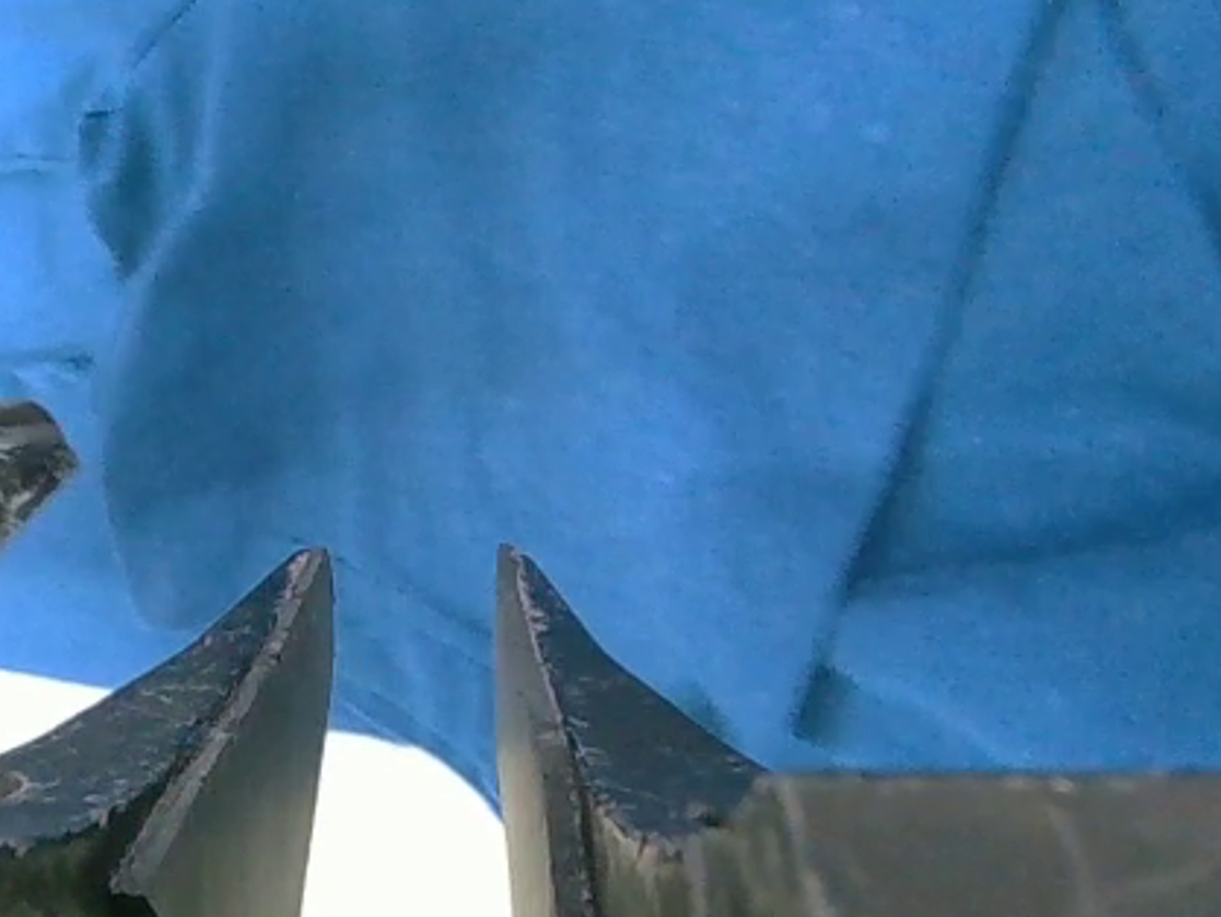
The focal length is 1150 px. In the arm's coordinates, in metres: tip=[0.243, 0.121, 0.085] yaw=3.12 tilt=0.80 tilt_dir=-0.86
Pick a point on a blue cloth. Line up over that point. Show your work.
Blue cloth: pixel (772, 188)
Going straight down, the gripper lands at: (627, 454)
Offset right in the image ≈ 0.019 m
Offset up in the image ≈ 0.045 m
Image right, in the arm's axes = (cos(yaw), sin(yaw)) = (cos(3.12), sin(3.12)) = (-1.000, 0.022)
Image up, in the arm's axes = (-sin(yaw), cos(yaw)) = (-0.022, -1.000)
Move = offset right × image right + offset up × image up = 0.019 × (-1.000, 0.022) + 0.045 × (-0.022, -1.000) = (-0.020, -0.045) m
New position = tip + move = (0.243, 0.121) + (-0.020, -0.045) = (0.223, 0.076) m
Distance to move = √((-0.020)² + (-0.045)²) = 0.049 m
Lined up before moving (within 0.02 m)? 0.049 ≥ 0.02, so no
